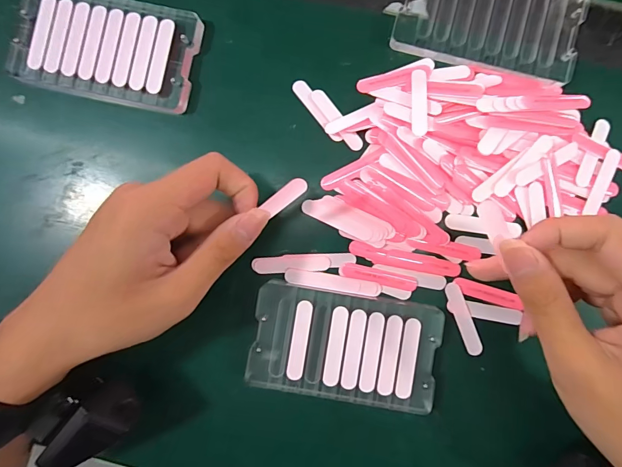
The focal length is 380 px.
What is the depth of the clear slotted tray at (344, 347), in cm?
24.8
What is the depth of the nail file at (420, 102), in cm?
25.0
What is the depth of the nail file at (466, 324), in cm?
25.3
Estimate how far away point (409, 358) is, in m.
0.240
